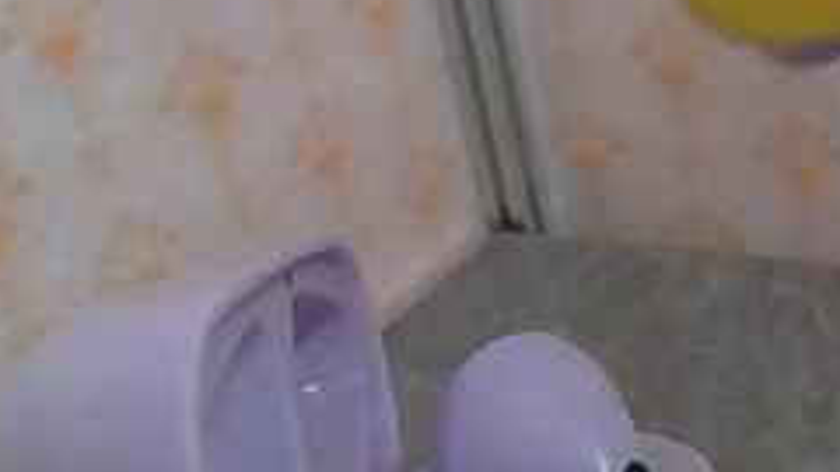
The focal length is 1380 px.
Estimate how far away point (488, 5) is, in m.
0.837
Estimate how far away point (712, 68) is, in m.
0.802
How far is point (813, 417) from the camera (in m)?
0.619
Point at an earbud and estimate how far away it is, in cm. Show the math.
Position in the image: (533, 424)
Endpoints: (438, 417), (634, 428)
Apparent size = √((634 − 438)² + (428 − 417)²) = 196 px
True size ≈ 1.2 cm
Depth = focal length × true size / apparent size = 1380 × 1.2 / 196 = 8.4 cm
